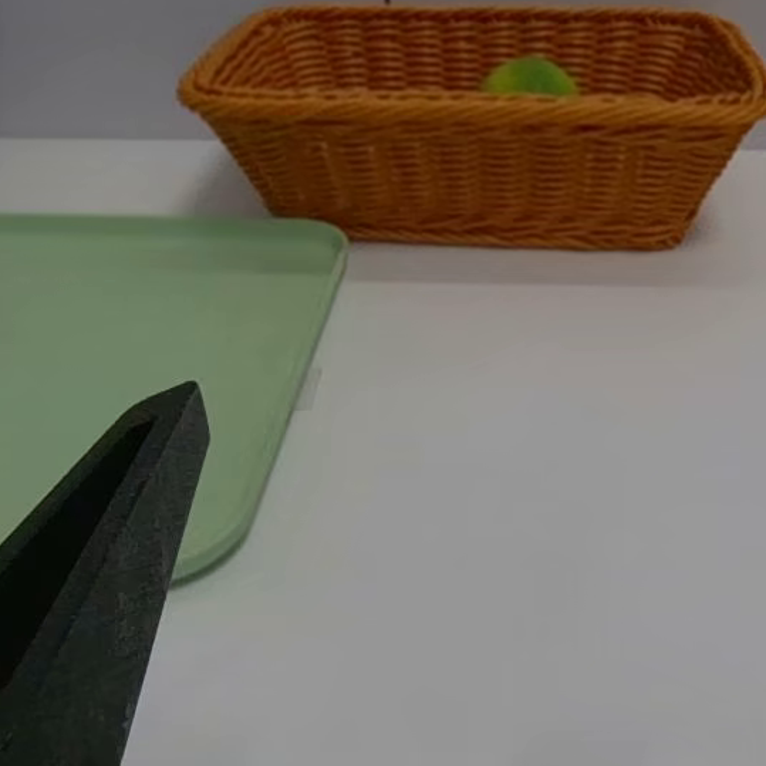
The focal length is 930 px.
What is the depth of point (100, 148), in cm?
61.9
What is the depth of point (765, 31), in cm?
57.2
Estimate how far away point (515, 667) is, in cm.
27.4
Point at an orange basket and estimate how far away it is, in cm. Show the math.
Position in the image: (383, 151)
Edges: (209, 124), (746, 130)
Apparent span = √((746 - 209)² + (130 - 124)²) = 537 px
Physical span ≈ 25.5 cm
Depth = focal length × physical span / apparent span = 930 × 25.5 / 537 = 44.2 cm
